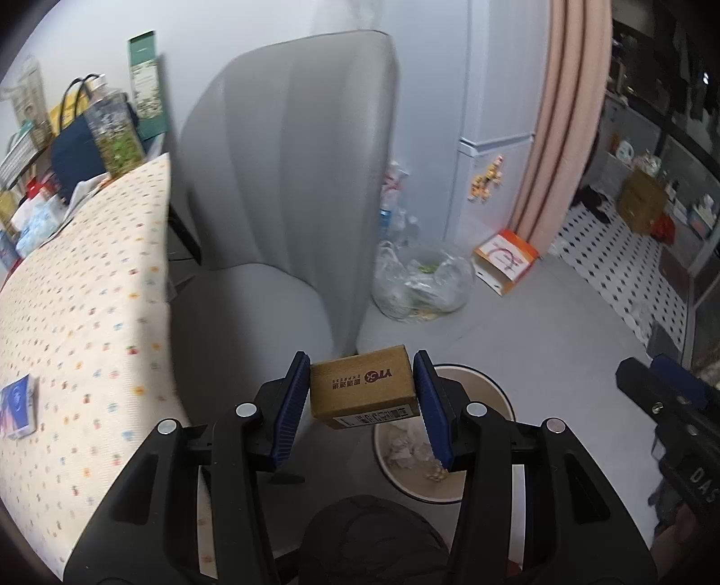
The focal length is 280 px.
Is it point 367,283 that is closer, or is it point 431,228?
point 367,283

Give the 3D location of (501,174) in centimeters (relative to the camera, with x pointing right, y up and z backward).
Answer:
(49.5, 39.8, -82.3)

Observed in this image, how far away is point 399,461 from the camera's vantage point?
21.02 inches

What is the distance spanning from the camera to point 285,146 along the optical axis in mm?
404

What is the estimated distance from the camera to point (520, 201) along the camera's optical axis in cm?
104.2

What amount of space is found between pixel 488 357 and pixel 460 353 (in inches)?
4.22

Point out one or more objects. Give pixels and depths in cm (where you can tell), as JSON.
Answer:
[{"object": "blue tissue packet", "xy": [18, 405]}, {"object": "dotted cloth", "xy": [81, 315]}, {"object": "cream waste bin", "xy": [497, 392], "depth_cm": 41.5}, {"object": "small brown cardboard box", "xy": [363, 386], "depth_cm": 11.1}, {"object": "grey upholstered chair", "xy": [288, 189], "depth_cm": 44.1}]

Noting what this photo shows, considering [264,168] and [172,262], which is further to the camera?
[172,262]

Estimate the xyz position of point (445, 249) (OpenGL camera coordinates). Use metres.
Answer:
(0.270, 0.121, -0.839)

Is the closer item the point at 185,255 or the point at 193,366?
the point at 193,366

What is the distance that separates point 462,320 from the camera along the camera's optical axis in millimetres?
985

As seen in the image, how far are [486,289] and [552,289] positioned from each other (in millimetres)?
357

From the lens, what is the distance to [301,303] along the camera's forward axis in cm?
52.8

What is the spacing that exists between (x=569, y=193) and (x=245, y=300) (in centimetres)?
118.2

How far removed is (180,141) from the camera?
16.53 inches

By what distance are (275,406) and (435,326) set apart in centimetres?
94.9

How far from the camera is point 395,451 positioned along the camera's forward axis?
54.4 cm

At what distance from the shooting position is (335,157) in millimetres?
311
